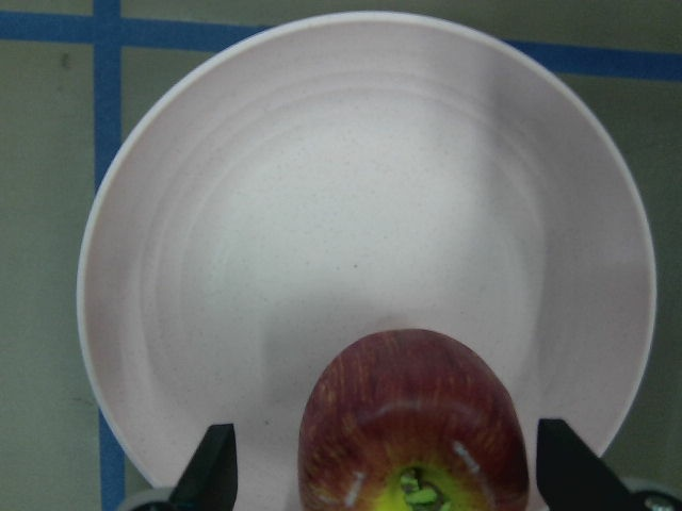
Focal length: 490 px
Input: I'd like to know the vertical offset, gripper frame, from my fingers' line to the plate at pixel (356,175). No need to be exact. Tell me briefly.
Output: You need 9 centimeters up.
Input: fingertips—the apple distance? No need to be exact. Tell me briefly.
Output: Close to 3 centimeters.
Input: Along the direction of approach, how far does the plate lie ahead of the tips? No need to be exact. Tell me briefly.
Output: Approximately 3 centimeters.
